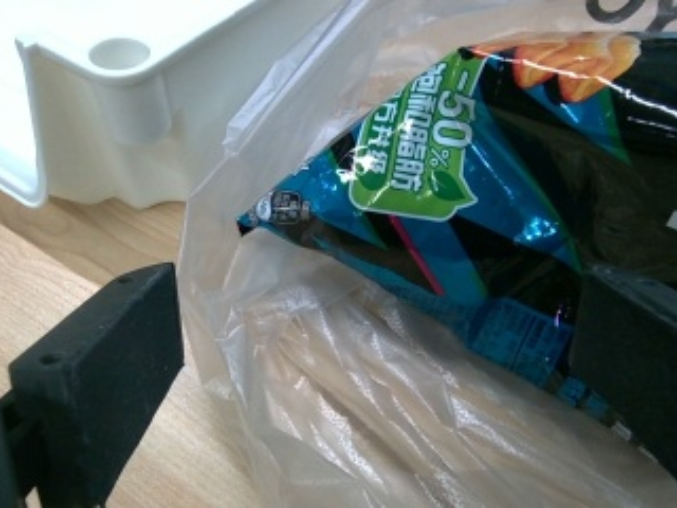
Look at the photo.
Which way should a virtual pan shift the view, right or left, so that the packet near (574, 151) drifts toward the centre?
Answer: Right
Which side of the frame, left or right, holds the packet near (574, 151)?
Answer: Right
